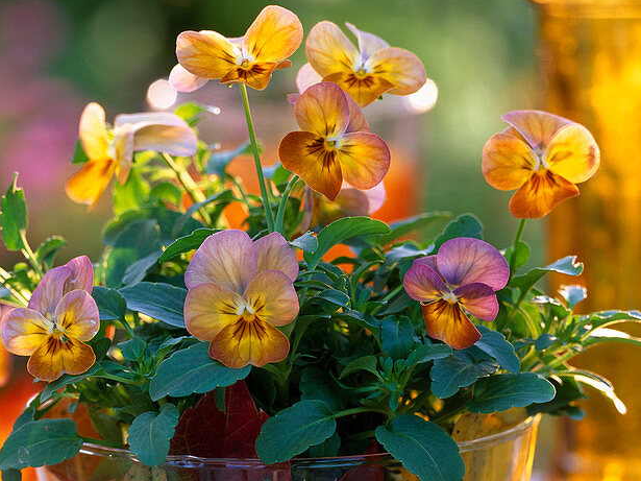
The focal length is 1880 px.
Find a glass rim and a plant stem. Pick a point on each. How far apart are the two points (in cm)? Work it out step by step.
Glass rim: pixel (306, 462), depth ≈ 46.2 cm
Plant stem: pixel (255, 158), depth ≈ 46.6 cm
Difference in the image plane ≈ 7.6 cm
Depth difference = 46.6 - 46.2 = 0.4 cm
Distance = √(difference in the image plane² + depth difference²) = √(7.6² + 0.4²) = 7.6 cm
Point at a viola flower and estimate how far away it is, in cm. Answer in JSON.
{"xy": [242, 296], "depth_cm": 44.7}
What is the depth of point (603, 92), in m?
0.695
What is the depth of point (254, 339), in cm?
44.9
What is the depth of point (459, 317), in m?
0.455
